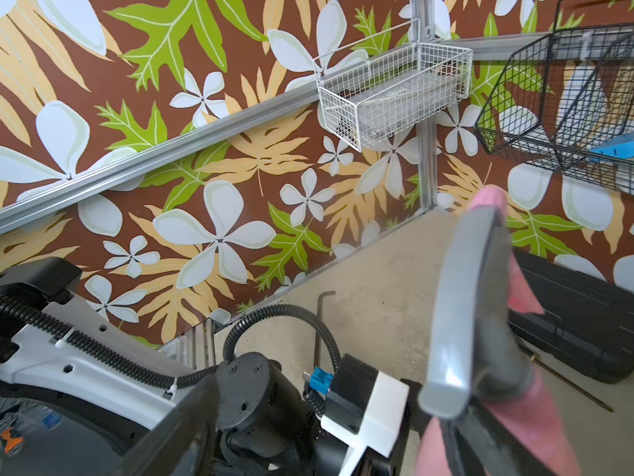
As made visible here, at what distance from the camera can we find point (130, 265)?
1.933 ft

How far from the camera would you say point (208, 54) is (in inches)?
18.76

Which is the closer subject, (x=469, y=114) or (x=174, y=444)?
(x=174, y=444)

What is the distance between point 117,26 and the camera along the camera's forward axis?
1.371ft

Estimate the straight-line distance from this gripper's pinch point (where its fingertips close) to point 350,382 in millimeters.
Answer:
80

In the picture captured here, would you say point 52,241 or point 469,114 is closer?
point 52,241

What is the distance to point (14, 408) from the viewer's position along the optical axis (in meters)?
0.693

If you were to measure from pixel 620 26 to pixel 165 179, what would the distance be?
0.712m

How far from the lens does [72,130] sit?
0.451 metres

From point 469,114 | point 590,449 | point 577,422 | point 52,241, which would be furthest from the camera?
point 469,114

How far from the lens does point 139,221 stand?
0.554 meters

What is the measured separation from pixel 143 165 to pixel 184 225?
14.2 centimetres

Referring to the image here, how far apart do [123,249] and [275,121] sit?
1.325 feet

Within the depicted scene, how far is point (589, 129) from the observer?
39.9 centimetres

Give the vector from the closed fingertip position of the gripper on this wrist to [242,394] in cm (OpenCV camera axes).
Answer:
(-6.2, 6.4, 11.6)

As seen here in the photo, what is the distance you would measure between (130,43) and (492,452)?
23.70 inches

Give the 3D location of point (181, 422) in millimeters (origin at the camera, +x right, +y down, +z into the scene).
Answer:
(-36, 46, 73)

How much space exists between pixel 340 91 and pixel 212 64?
0.254 m

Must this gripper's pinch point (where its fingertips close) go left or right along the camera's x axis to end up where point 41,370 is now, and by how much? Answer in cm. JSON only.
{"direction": "left", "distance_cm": 20.8}

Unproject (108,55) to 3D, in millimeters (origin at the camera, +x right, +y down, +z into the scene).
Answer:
(-326, -267, 428)

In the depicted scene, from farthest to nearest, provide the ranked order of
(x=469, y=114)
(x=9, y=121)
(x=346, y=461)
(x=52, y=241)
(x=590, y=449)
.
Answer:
(x=469, y=114) > (x=52, y=241) > (x=9, y=121) > (x=590, y=449) > (x=346, y=461)

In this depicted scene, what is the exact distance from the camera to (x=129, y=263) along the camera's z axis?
0.586m

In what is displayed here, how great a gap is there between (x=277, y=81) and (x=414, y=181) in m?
0.482

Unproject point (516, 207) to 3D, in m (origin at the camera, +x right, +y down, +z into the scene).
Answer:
(0.451, -0.065, 0.587)

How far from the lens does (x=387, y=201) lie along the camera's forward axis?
0.797 metres

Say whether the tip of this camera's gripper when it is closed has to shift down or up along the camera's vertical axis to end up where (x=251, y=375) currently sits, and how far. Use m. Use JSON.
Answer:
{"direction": "down", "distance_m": 0.054}

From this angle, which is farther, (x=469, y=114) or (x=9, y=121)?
(x=469, y=114)
